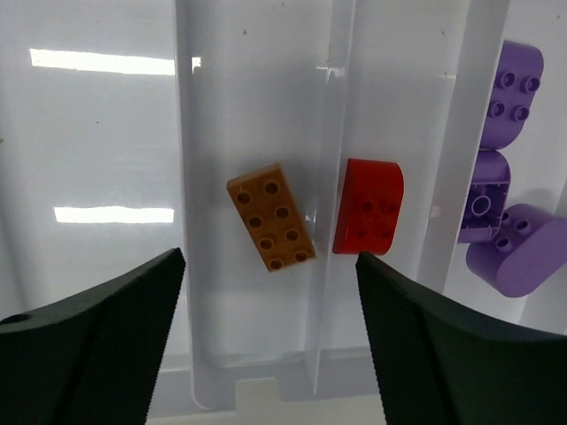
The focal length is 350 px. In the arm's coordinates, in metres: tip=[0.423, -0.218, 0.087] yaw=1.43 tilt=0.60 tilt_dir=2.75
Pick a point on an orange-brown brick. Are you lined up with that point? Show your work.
Orange-brown brick: at (260, 194)
Where the gripper would land, going straight down: (258, 223)
Gap right in the picture ≈ 0.002 m
Gap up in the picture ≈ 0.016 m
Picture right, in the arm's axes = (cos(yaw), sin(yaw)) = (cos(1.43), sin(1.43)) = (0.140, 0.990)
Picture up, in the arm's axes = (-sin(yaw), cos(yaw)) = (-0.990, 0.140)
Move = gap right × picture right + gap up × picture up = 0.002 × (0.140, 0.990) + 0.016 × (-0.990, 0.140) = (-0.016, 0.004) m
New position = tip + move = (0.423, -0.218) + (-0.016, 0.004) = (0.407, -0.214) m
Distance to move = √((-0.016)² + 0.004²) = 0.016 m
Lined up (within 0.02 m)? 0.016 < 0.02, so yes
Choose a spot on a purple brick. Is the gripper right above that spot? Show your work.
Purple brick: at (526, 251)
Where the gripper would land, going straight down: (258, 223)
Gap right in the picture ≈ 0.168 m
Gap up in the picture ≈ -0.025 m
Picture right, in the arm's axes = (cos(yaw), sin(yaw)) = (cos(1.43), sin(1.43)) = (0.140, 0.990)
Picture up, in the arm's axes = (-sin(yaw), cos(yaw)) = (-0.990, 0.140)
Move = gap right × picture right + gap up × picture up = 0.168 × (0.140, 0.990) + (-0.025) × (-0.990, 0.140) = (0.048, 0.163) m
New position = tip + move = (0.423, -0.218) + (0.048, 0.163) = (0.471, -0.055) m
Distance to move = √(0.048² + 0.163²) = 0.170 m
Lined up (within 0.02 m)? 0.170 ≥ 0.02, so no
